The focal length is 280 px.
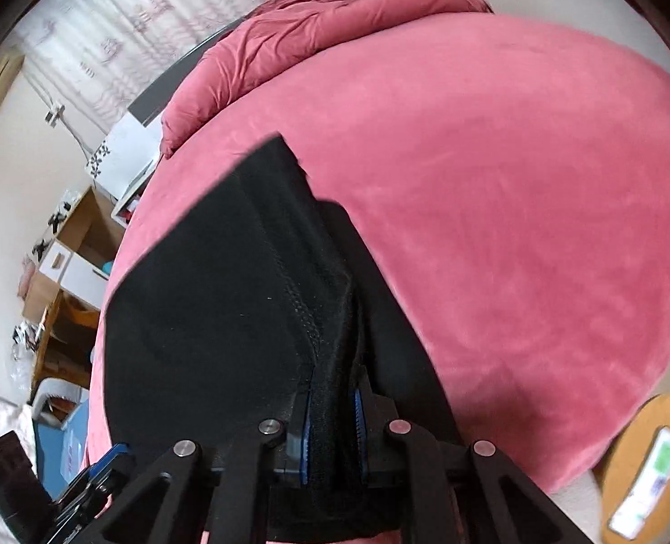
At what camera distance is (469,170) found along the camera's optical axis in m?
0.194

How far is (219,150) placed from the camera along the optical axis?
20.34 inches

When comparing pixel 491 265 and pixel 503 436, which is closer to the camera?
pixel 503 436

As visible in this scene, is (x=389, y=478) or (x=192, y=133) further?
(x=192, y=133)

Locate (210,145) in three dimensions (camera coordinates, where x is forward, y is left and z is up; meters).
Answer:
(0.606, 0.311, 0.327)

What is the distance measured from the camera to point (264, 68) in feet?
2.687

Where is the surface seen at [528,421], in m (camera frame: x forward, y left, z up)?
(0.097, -0.096, -0.070)

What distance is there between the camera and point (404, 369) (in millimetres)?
132

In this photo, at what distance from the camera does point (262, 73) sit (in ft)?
2.722

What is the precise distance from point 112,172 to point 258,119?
177.8 centimetres

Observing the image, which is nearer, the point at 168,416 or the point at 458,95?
the point at 168,416

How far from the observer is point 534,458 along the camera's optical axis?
86 millimetres

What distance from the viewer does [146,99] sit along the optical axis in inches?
48.51

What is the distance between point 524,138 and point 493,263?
0.467 ft

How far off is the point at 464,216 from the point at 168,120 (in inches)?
46.03

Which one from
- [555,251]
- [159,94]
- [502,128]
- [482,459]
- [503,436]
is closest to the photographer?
[482,459]

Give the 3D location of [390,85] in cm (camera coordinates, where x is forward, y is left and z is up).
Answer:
(34.3, -8.2, 28.2)

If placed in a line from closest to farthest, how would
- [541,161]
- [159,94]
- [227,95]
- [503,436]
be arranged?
[503,436] → [541,161] → [227,95] → [159,94]

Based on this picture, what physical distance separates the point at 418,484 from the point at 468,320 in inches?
4.33

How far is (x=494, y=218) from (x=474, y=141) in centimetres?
9.4

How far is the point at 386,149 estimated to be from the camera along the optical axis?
0.824 feet

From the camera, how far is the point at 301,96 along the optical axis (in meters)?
0.487

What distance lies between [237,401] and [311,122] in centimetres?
37.2
